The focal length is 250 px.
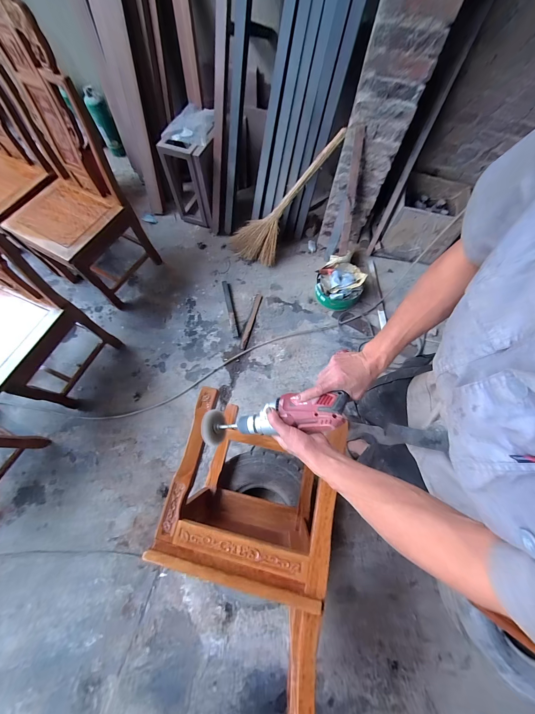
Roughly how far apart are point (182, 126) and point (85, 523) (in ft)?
6.367

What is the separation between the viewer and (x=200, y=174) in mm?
1388

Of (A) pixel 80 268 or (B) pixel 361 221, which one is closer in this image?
(A) pixel 80 268

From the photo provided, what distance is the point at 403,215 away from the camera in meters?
1.262

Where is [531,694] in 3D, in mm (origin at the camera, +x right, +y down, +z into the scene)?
(808, 1034, 758)

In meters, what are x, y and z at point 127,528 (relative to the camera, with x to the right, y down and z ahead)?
(-0.608, 0.745, 1.075)

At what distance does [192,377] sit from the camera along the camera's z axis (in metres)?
1.311

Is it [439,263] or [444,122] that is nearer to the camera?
[439,263]

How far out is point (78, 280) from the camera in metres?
1.445

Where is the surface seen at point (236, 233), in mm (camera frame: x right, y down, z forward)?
(-190, -758, 1522)

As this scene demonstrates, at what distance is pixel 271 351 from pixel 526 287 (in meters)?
1.160

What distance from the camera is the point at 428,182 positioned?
1313mm

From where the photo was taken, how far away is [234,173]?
160.4 centimetres

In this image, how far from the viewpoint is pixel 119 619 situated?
0.954 m

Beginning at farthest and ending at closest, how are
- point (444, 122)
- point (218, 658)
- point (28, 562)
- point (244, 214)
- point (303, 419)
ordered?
point (244, 214) → point (444, 122) → point (28, 562) → point (218, 658) → point (303, 419)

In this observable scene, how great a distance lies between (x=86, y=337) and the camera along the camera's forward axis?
132.6 cm

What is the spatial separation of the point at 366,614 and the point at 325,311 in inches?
52.31

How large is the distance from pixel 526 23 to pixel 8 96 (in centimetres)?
193.5

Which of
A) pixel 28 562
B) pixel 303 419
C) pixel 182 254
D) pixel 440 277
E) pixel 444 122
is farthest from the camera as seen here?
pixel 182 254

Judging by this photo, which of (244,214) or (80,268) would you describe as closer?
(80,268)

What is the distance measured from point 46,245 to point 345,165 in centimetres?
141.5

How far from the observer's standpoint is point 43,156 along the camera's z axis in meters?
1.160

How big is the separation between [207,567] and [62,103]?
60.80 inches
